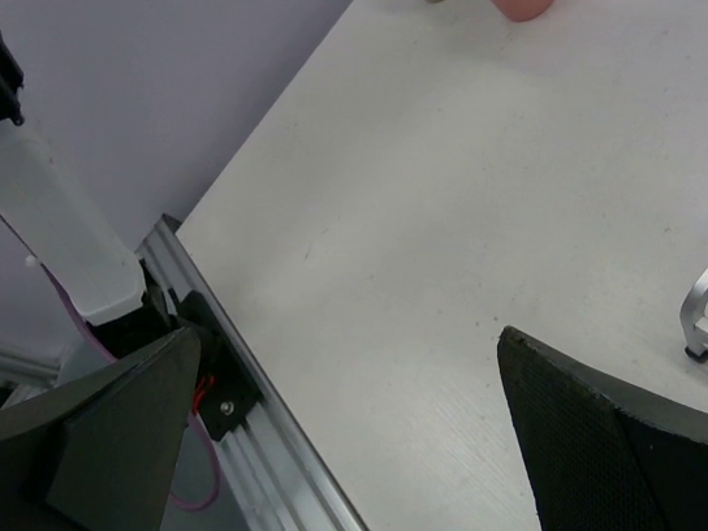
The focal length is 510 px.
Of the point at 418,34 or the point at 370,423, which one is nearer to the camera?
the point at 370,423

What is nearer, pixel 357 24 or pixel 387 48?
pixel 387 48

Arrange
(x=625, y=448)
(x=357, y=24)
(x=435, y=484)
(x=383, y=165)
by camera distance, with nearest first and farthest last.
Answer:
(x=625, y=448), (x=435, y=484), (x=383, y=165), (x=357, y=24)

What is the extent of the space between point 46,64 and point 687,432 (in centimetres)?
71.8

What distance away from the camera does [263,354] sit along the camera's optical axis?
0.542 metres

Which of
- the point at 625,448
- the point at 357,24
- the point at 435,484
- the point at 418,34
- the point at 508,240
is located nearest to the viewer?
the point at 625,448

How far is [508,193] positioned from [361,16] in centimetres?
39.2

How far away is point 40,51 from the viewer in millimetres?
588

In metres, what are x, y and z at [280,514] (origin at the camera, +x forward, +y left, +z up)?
(0.447, 0.064, -0.218)

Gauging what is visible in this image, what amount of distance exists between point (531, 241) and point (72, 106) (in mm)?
574

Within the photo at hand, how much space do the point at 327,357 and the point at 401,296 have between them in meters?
0.094

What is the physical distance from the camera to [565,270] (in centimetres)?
38.5

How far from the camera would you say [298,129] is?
2.198 feet

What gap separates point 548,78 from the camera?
0.464m

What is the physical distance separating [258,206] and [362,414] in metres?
0.323

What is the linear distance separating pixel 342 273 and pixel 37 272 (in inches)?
18.86

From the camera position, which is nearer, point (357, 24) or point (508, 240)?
point (508, 240)

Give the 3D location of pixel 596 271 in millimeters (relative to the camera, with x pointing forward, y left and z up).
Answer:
(371, -176, -4)

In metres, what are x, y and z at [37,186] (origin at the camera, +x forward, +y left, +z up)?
(0.357, 0.224, 0.056)

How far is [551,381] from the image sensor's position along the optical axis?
0.359 ft

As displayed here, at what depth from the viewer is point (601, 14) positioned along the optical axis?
17.98 inches

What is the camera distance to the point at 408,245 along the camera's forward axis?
0.484 meters

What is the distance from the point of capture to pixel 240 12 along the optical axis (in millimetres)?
686
